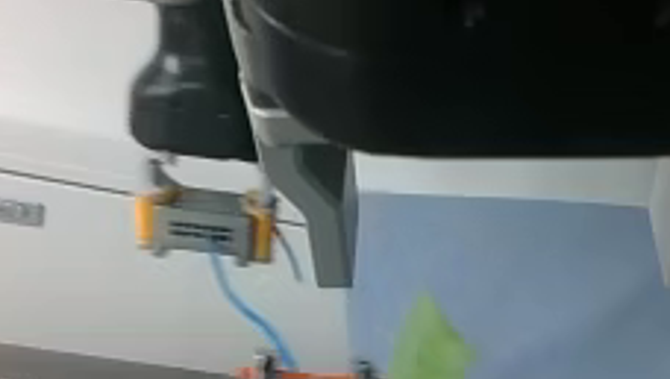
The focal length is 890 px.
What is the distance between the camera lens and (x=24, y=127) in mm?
1258

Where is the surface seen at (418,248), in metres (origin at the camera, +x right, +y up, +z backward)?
(0.098, -0.069, -1.047)

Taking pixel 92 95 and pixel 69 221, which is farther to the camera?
pixel 92 95

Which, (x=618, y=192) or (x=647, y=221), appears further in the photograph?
(x=618, y=192)

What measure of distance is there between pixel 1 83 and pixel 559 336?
0.835 m

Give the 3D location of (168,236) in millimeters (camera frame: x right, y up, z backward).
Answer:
(-77, -22, -428)

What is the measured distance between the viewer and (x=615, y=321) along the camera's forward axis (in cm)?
94.1

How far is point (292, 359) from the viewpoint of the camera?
1087mm

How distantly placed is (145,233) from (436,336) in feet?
1.096

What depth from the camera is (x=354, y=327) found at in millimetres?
900

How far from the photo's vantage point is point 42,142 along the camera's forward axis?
1188 millimetres

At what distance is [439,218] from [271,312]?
23.5 cm

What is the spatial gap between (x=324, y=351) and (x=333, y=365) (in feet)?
0.072

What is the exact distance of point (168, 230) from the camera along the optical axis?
0.427m

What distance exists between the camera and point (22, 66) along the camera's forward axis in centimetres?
128.5

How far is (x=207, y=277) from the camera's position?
111.4 centimetres
